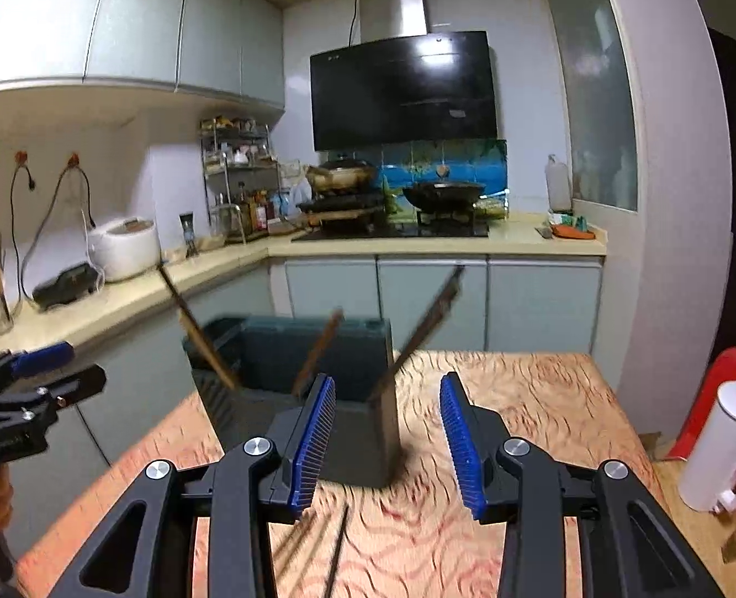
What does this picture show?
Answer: It shows black and blue gripper jaws over a patterned table holding a dark container and thin sticks, with a kitchen counter and stove behind.
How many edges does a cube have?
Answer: A cube has 12 edges.
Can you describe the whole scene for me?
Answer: This is a kitchen with pale cabinets and a cream countertop running along two walls. Pans sit on the stove beneath a large black panel, and a rack of bottles and jars stands in the corner. In front, black gripper jaws with blue pads reach over a table with a wavy pattern, where a dark container and some thin sticks can be seen.
Which is nearest the camera out of pixel <354, 81> and the holder seen at <271, 358>? Answer in JSON.
Answer: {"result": "holder seen at <271, 358>"}
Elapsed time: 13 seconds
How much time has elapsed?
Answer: 13 seconds have elapsed.
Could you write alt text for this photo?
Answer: A robot gripper's view of a dark container and several thin sticks on a patterned table in a kitchen.
Pixel <449, 110> is how far from the camera, in centimetres? Answer in JSON.
Answer: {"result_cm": 126.4}
